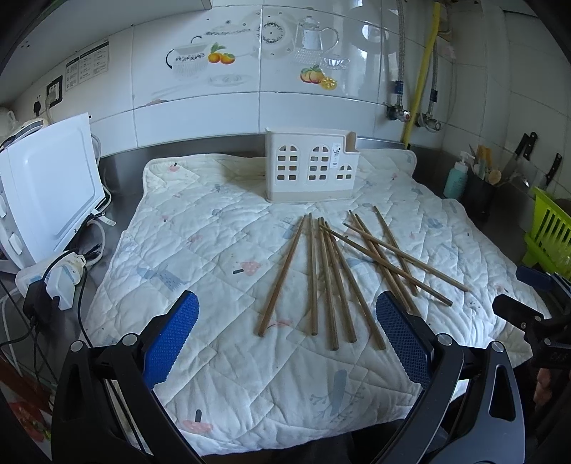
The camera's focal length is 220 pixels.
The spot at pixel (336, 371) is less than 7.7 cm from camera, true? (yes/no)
no
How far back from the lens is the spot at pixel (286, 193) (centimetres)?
roughly 43.3 cm
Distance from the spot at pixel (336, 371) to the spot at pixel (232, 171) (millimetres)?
roughly 479 mm
